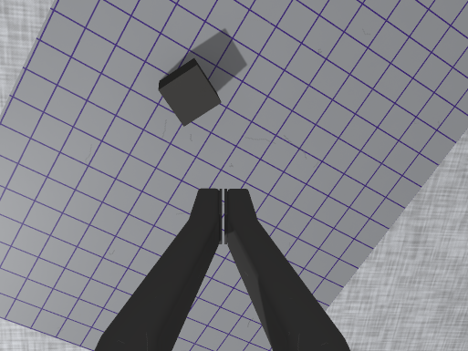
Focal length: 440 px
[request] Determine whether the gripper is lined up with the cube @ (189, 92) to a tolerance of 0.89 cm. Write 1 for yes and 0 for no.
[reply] 0
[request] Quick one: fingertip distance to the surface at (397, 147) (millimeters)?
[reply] around 199 mm
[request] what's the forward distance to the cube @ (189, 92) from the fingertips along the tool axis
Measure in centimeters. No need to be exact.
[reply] around 11 cm
